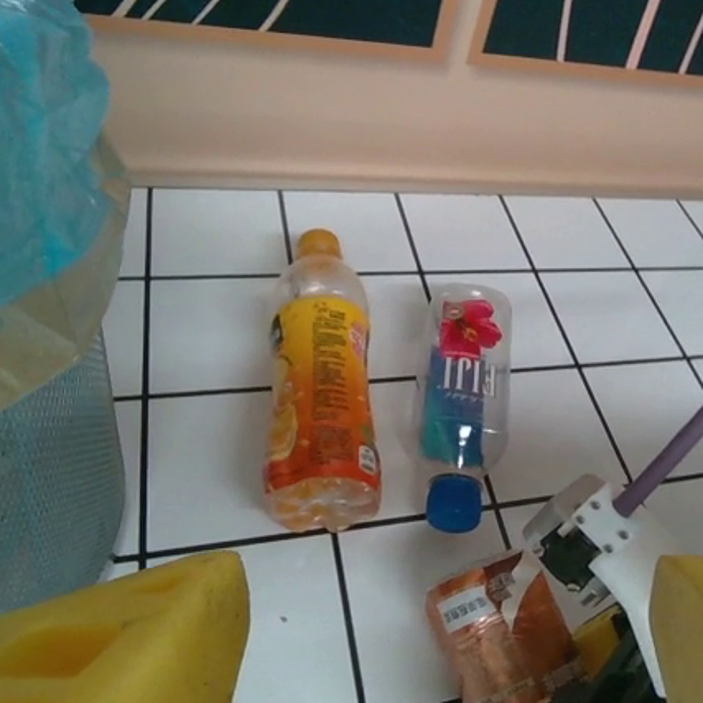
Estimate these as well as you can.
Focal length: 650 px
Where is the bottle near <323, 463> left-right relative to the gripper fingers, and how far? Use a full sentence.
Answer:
Lining my fingers up with the bottle near <323, 463> takes a sideways move of 6.0 cm to the left.
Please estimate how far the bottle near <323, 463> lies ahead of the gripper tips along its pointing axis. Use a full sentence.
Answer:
The bottle near <323, 463> lies ahead of the gripper tips, along the gripper axis, by 19.5 cm.
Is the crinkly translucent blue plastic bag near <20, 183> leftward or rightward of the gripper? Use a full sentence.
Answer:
With the gripper as reference, the crinkly translucent blue plastic bag near <20, 183> sits to the left.
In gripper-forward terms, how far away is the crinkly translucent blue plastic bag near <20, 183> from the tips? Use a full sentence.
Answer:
Depth-wise, along the approach, the crinkly translucent blue plastic bag near <20, 183> lies in front of the fingers by 6.4 cm.
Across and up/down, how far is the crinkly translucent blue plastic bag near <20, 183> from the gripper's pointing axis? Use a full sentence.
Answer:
Aligning the claw with the crinkly translucent blue plastic bag near <20, 183> in the gripper's frame takes 8.8 cm to the left and 4.4 cm up.
